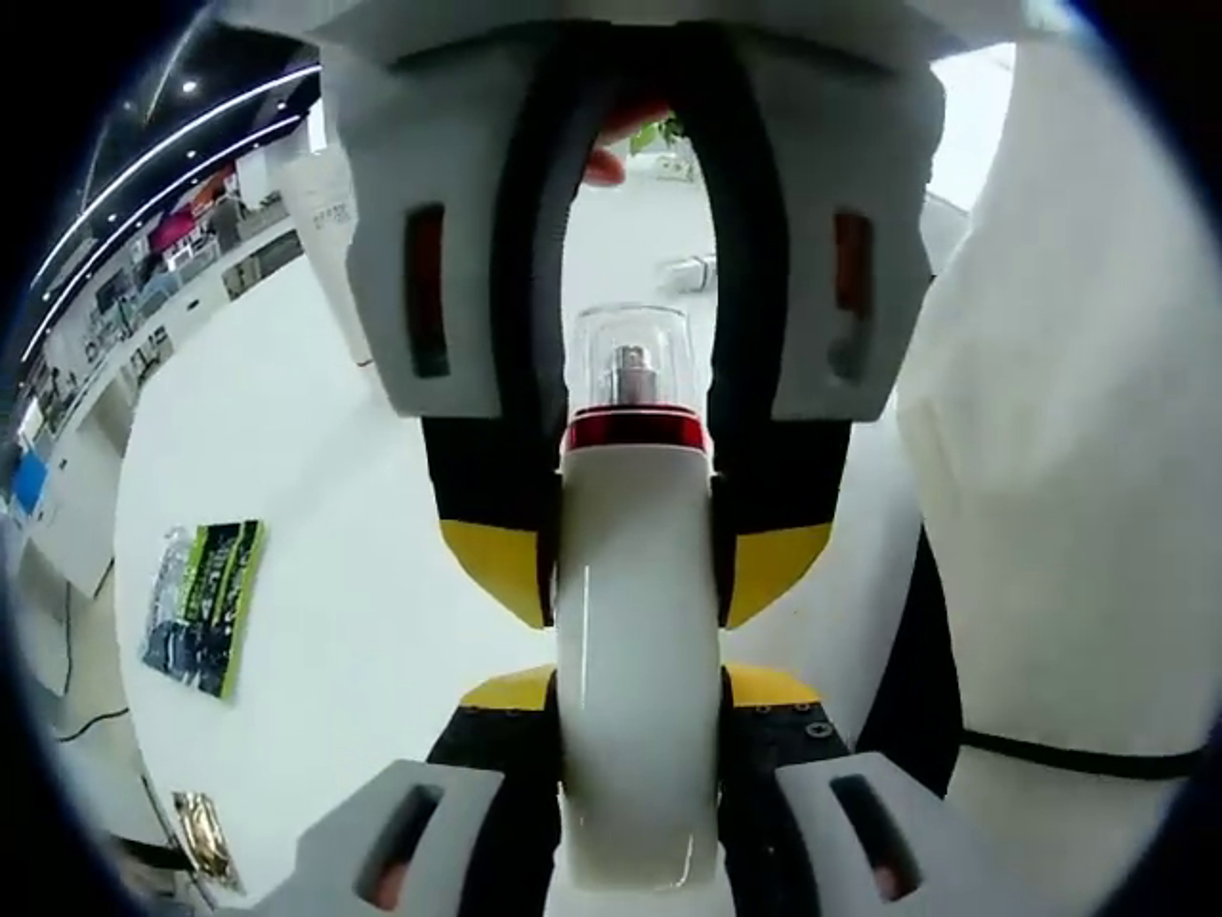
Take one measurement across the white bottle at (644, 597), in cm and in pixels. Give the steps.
Real size ≈ 3.6 cm
Endpoints: (555, 600), (716, 596)
Size in pixels = sqrt((716 - 555)^2 + (600 - 596)^2) = 161 px
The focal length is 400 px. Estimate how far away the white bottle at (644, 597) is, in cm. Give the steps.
Distance = focal length * real size / size in pixels = 400 * 3.6 / 161 = 8.9 cm
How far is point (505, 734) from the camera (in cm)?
6.7
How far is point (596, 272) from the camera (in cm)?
37.5
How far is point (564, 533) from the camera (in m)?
0.091
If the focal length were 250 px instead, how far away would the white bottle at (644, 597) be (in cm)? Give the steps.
Distance = focal length * real size / size in pixels = 250 * 3.6 / 161 = 5.6 cm
